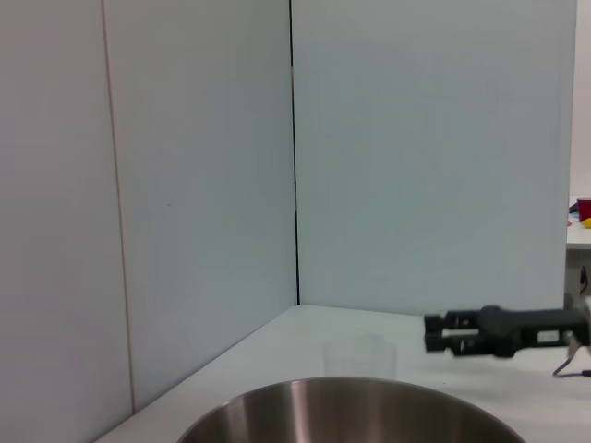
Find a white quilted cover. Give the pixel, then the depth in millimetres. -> I can't tell, because I don't see any white quilted cover.
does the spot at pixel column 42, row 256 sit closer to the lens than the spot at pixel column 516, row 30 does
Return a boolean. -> True
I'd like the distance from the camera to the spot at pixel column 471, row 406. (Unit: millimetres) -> 389 mm
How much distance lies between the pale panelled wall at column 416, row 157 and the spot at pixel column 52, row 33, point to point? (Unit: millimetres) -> 533 mm
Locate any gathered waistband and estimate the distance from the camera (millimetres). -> This photo doesn't show any gathered waistband.
